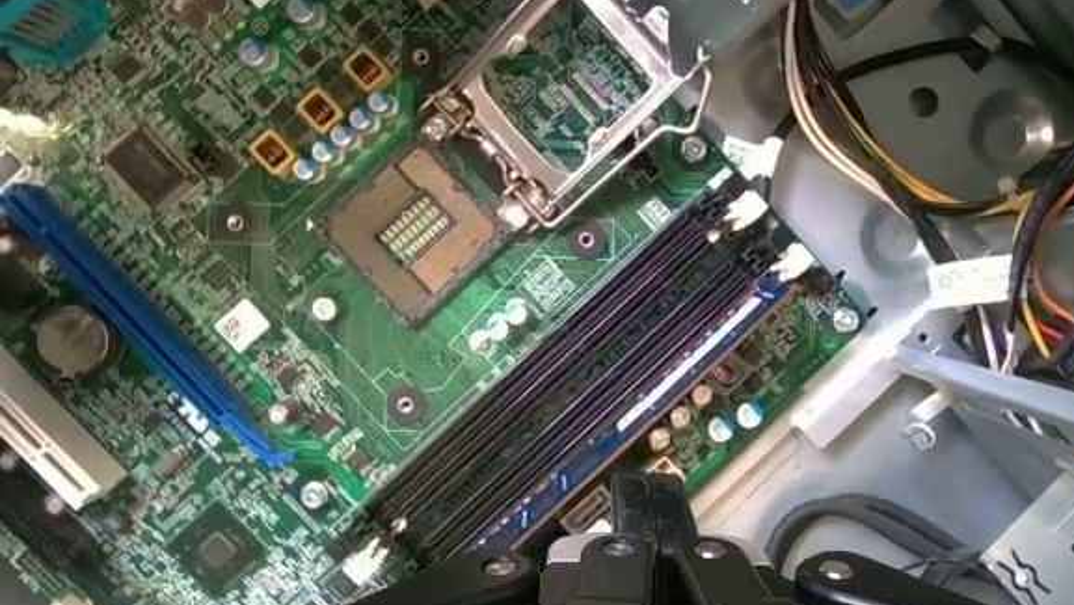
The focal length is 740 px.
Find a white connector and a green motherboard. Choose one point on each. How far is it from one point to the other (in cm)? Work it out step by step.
White connector: at (40, 429), depth: about 20.2 cm
Green motherboard: at (188, 144), depth: about 21.7 cm
Offset across the image: about 8.8 cm
Depth offset = 21.7 - 20.2 = 1.5 cm
Total distance = sqrt(offset across the image^2 + depth offset^2) = sqrt(8.8^2 + 1.5^2) = 8.9 cm
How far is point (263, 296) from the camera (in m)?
0.220
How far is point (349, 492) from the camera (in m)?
0.223
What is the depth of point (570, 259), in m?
0.226
